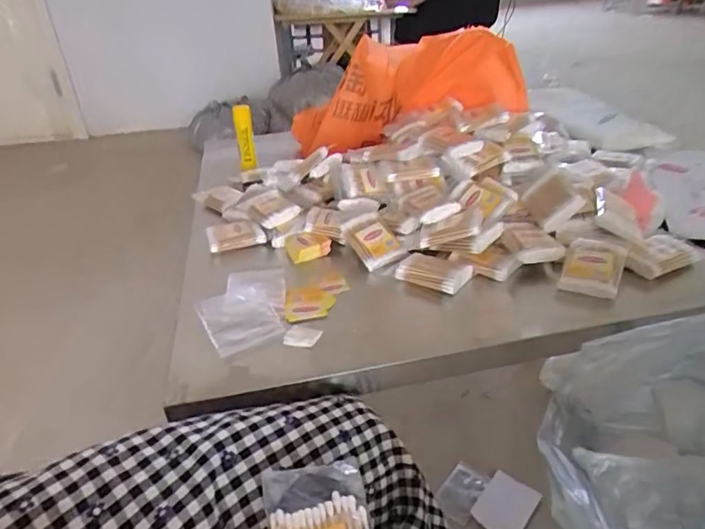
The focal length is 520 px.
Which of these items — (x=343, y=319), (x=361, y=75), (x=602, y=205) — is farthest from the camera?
(x=361, y=75)

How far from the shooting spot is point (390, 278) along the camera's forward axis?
23.68 inches

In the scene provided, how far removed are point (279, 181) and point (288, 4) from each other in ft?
6.78

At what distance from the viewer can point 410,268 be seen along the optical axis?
1.971ft

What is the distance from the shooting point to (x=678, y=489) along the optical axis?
30.8cm

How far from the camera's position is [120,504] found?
0.33 metres

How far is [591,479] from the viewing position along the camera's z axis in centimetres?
30.6

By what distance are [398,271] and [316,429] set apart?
0.24 m

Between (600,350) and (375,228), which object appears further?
(375,228)

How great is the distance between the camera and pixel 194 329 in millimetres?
540

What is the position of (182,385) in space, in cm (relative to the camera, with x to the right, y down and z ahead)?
(-15.3, 10.9, 46.9)

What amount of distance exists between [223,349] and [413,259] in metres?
0.24

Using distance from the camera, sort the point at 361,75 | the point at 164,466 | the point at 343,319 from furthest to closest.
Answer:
the point at 361,75 → the point at 343,319 → the point at 164,466

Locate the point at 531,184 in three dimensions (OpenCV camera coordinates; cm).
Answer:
(23.8, -10.7, 69.6)

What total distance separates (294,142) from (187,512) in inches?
33.78

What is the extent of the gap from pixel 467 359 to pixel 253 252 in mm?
333

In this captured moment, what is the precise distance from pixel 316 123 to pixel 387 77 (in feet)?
0.87

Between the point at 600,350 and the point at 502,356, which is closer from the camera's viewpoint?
the point at 600,350

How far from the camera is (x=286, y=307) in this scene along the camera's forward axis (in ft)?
1.86

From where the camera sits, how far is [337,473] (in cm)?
35.7

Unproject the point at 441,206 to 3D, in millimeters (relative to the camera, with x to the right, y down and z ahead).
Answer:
(110, -72, 645)

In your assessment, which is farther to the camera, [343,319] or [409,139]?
[409,139]

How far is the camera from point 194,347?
0.51 meters
